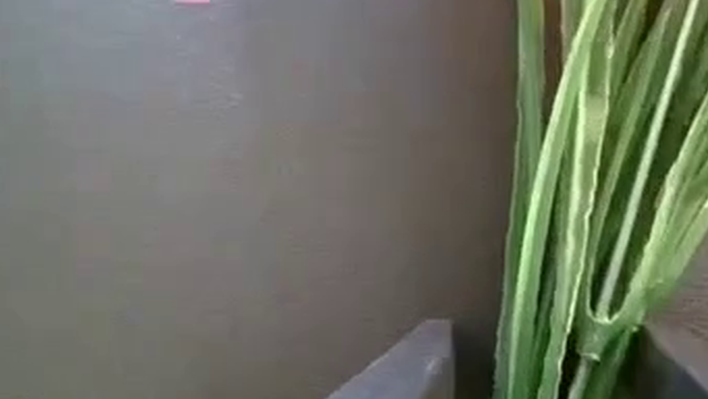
1. Please give distance of the spot at pixel (127,98) from the spot at pixel (94,364). [m]
Between the spot at pixel (127,98) and the spot at pixel (94,364), the distance is 0.044 m.
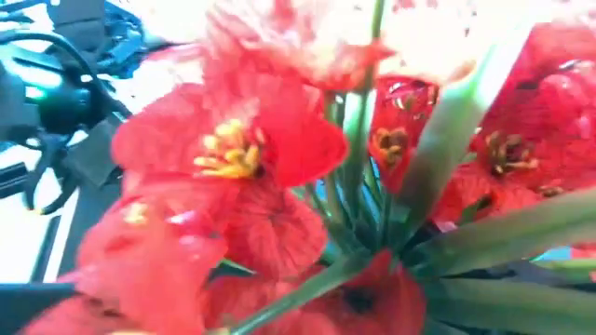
2. Please give distance of the spot at pixel (96,24) from the spot at pixel (48,114). [m]
Between the spot at pixel (96,24) and the spot at pixel (48,114), the distance is 0.107 m.
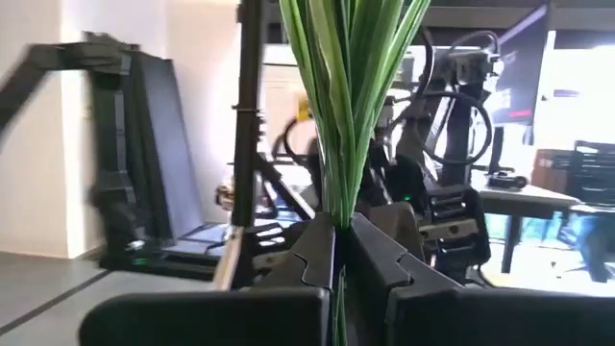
3. Please give distance of the spot at pixel (141,72) from the spot at pixel (206,139). [m]
Between the spot at pixel (141,72) and the spot at pixel (206,139), the distance is 0.861 m.
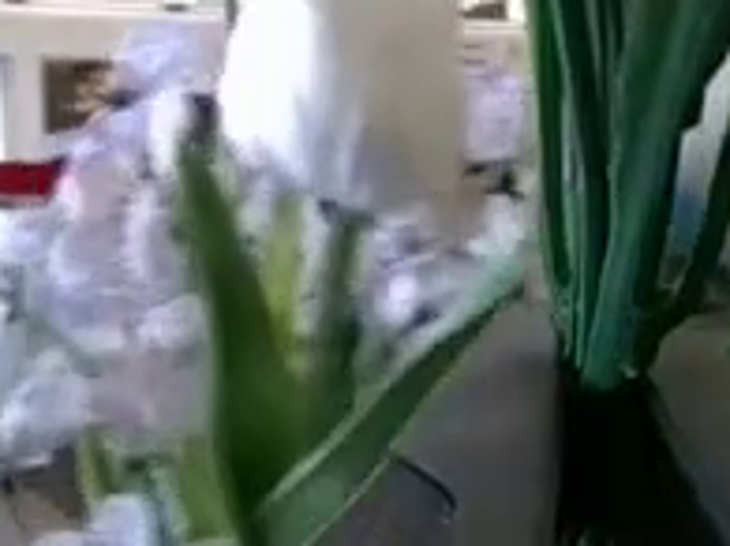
4. Please give distance of the spot at pixel (488,491) from the spot at pixel (443,488). [m]
Between the spot at pixel (488,491) and the spot at pixel (443,488), the distance is 0.003 m.
